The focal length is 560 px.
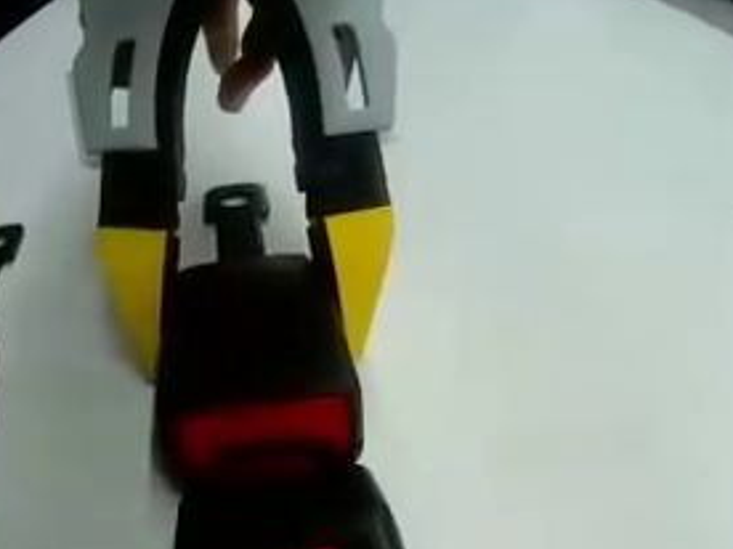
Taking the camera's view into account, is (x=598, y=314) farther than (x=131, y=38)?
Yes

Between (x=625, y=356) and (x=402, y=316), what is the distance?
83mm

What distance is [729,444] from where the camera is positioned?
6.15 inches

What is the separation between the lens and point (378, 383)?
17.1 centimetres

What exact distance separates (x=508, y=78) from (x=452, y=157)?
170 millimetres

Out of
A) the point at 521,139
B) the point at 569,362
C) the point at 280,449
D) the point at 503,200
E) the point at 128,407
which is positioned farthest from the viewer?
the point at 521,139

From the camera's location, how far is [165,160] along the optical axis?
0.15 meters

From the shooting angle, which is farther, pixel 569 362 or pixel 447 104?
pixel 447 104

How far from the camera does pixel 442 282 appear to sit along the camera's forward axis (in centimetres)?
21.2

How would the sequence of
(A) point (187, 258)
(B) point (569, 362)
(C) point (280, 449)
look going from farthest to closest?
(A) point (187, 258) > (B) point (569, 362) > (C) point (280, 449)

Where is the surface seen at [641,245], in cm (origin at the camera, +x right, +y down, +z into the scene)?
(13.1, -1.7, 24.5)

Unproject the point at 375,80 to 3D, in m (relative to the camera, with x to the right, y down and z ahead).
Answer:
(0.004, -0.059, 0.163)

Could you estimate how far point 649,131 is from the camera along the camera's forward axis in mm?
367

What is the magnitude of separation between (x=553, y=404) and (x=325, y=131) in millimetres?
108

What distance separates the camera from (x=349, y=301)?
0.17 m

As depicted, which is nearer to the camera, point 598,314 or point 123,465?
point 123,465

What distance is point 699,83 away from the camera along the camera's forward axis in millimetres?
503

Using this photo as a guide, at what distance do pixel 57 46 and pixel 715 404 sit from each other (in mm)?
668

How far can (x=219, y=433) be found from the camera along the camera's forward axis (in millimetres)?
122

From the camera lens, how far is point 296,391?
12.7cm

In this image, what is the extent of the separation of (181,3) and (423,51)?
0.35 meters

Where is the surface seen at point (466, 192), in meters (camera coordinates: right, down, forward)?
(0.049, -0.040, 0.268)

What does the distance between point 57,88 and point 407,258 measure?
0.36 meters
